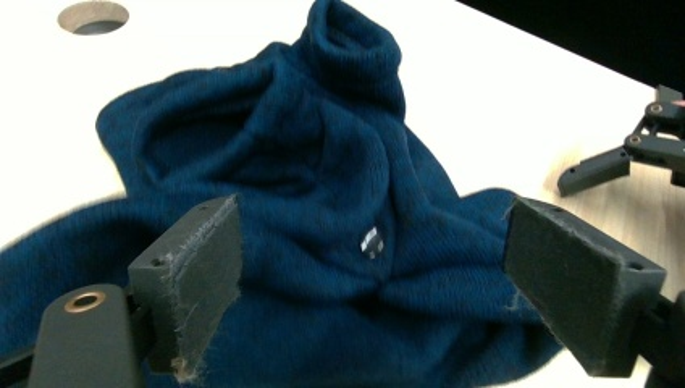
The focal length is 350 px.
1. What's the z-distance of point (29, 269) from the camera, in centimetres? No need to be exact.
around 14 cm
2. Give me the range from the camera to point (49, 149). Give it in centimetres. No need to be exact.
around 21 cm
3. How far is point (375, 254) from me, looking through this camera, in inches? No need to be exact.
around 6 in
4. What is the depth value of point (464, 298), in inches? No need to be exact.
around 6 in
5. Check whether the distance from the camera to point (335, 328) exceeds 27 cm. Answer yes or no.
no
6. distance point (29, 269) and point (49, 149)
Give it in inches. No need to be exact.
around 4 in
